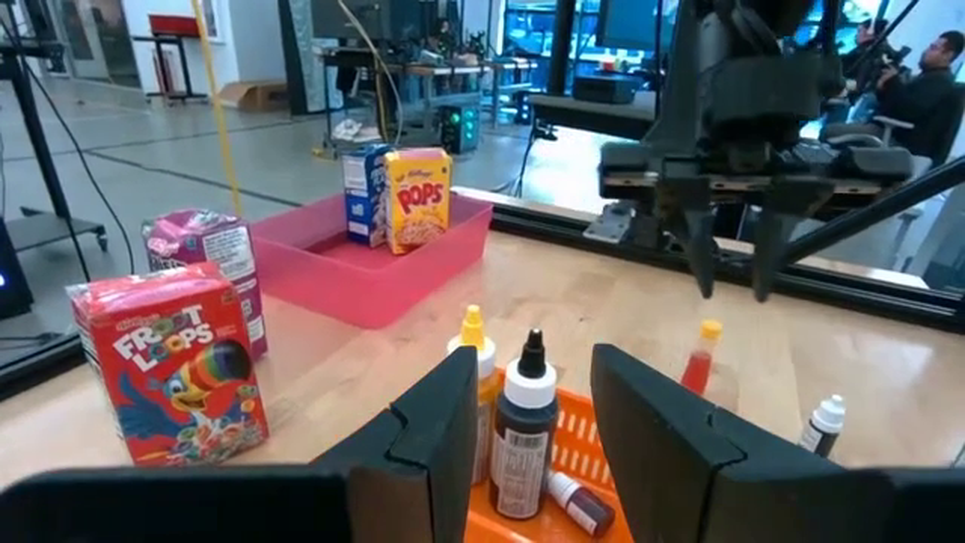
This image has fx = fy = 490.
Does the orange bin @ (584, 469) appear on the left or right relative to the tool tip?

Right.

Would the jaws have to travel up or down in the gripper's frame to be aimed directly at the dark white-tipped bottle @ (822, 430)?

Down.

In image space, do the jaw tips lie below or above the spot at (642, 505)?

Above.

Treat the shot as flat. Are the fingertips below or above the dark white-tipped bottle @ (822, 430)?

Above.

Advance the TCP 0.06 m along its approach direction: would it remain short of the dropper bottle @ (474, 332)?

Yes.

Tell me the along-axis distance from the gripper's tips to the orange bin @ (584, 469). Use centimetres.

15.4 cm.

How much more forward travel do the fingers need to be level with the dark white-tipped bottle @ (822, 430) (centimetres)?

18.9 cm.

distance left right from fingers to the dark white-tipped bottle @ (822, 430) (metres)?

0.227 m to the right.

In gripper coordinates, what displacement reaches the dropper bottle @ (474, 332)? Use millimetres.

17 mm to the left, then 66 mm down, then 147 mm forward.

